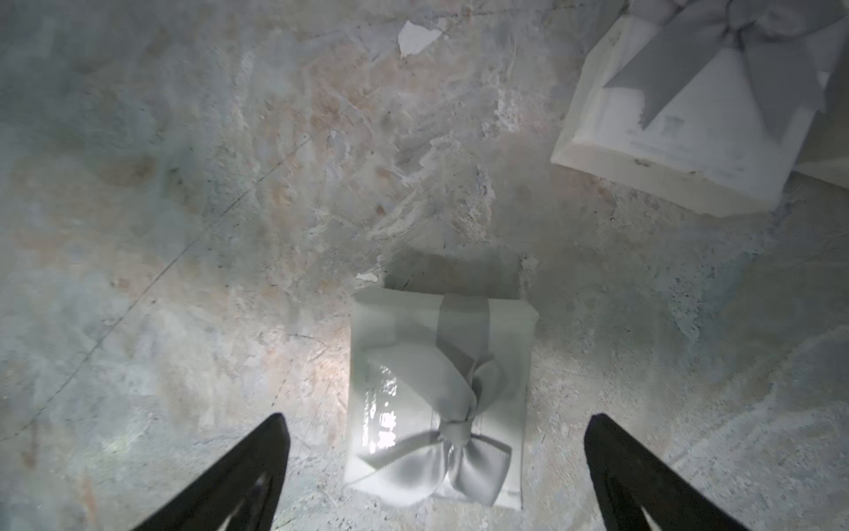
[request] Scanning this image right to left, as in Arabic, would you reach the white box at (705, 159) before or after the centre?
[reply] before
[request] Does hugging the left side of the frame give more or less clearance from the white box at (705, 159) than hugging the right side?
[reply] more
[request] Which side of the grey ribbon bow at (765, 28) would you tap to send it away from the middle of the picture, left or right?
[reply] left
